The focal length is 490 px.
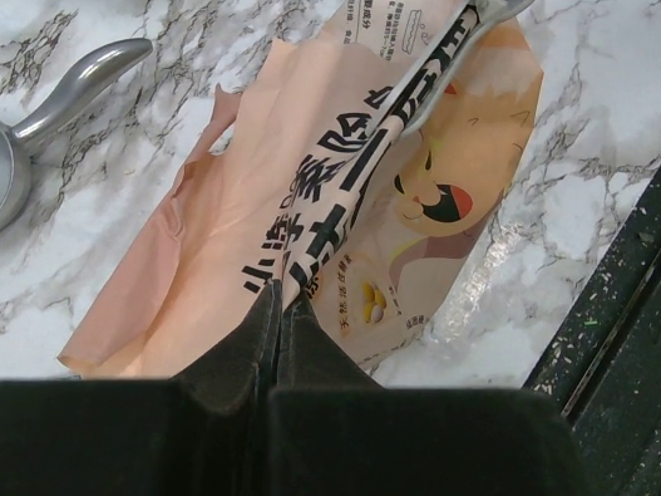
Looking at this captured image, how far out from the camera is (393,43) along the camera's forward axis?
23.3cm

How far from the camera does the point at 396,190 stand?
203 millimetres

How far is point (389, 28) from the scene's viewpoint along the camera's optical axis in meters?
0.234

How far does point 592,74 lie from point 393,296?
0.245 m

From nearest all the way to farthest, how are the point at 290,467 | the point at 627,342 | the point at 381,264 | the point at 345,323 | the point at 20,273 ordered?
1. the point at 290,467
2. the point at 345,323
3. the point at 381,264
4. the point at 20,273
5. the point at 627,342

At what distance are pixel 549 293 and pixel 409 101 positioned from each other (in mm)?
207

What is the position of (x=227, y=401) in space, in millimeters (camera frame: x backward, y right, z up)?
(-66, -14, -21)

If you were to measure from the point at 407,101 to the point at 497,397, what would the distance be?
13.1 centimetres

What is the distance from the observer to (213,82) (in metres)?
0.318

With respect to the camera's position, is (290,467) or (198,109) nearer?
(290,467)

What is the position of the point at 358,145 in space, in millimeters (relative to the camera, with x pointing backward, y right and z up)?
(-155, 9, 32)

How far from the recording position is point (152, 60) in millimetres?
317

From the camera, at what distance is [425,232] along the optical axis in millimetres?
216

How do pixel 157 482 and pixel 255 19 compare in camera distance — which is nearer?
pixel 157 482

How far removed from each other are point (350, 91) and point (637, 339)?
9.89 inches

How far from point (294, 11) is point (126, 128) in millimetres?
138

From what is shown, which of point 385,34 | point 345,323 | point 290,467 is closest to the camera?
point 290,467

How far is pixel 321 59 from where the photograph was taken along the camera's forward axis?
201 millimetres

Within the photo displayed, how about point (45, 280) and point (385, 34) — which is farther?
point (45, 280)

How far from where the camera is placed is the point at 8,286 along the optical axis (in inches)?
11.30

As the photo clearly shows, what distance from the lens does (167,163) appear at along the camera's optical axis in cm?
30.7

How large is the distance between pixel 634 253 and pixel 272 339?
0.991 feet

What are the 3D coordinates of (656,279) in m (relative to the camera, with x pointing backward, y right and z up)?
(-0.321, 0.208, -0.020)
